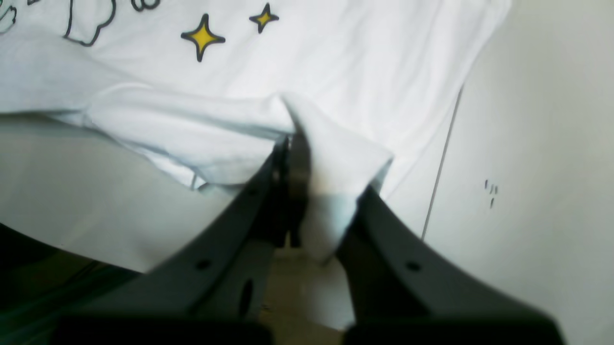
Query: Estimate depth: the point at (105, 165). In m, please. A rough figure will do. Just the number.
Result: 0.21
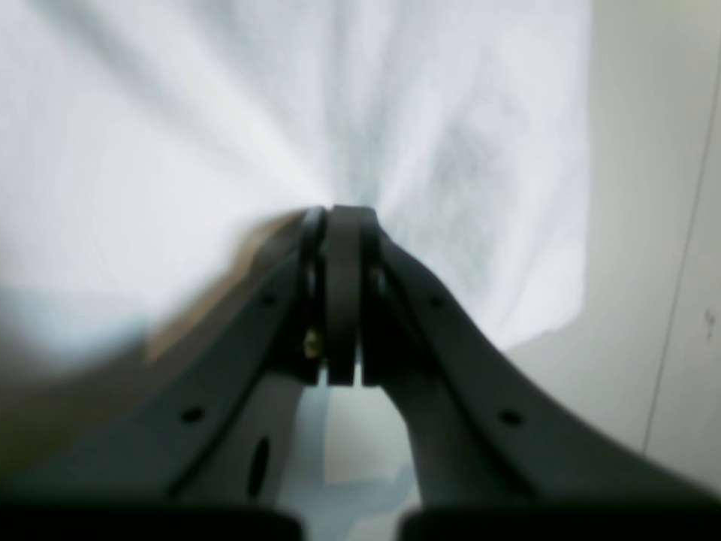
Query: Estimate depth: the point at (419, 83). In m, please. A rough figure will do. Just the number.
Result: 0.13
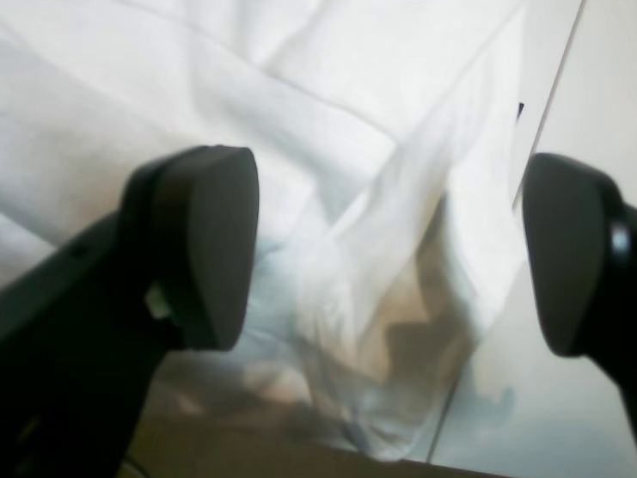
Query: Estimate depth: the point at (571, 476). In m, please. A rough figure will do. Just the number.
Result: 0.19
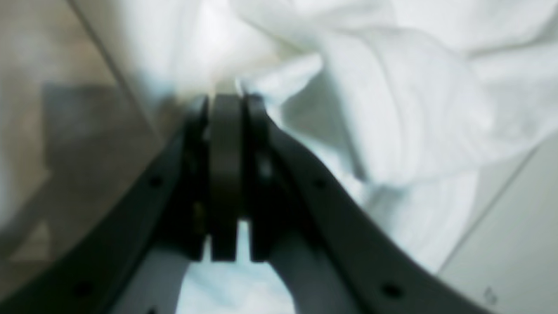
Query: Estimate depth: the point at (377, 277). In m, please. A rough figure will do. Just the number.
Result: 0.06
